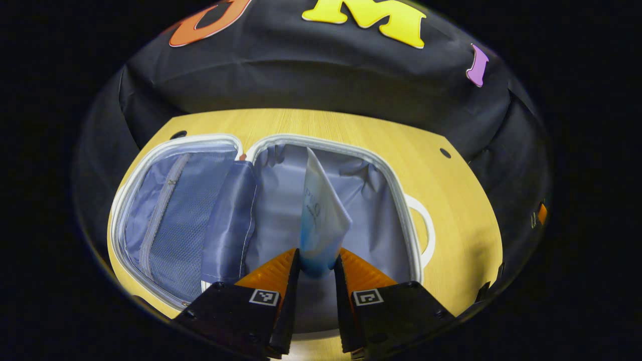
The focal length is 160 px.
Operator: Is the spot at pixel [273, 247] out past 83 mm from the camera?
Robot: Yes
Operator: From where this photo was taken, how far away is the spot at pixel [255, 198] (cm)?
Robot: 18.2 cm
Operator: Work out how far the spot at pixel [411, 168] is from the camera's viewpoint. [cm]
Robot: 34.2 cm
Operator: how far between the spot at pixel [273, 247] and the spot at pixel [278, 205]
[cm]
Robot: 6.6 cm
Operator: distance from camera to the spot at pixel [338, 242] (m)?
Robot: 0.090 m
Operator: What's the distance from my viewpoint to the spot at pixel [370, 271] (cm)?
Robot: 9.2 cm
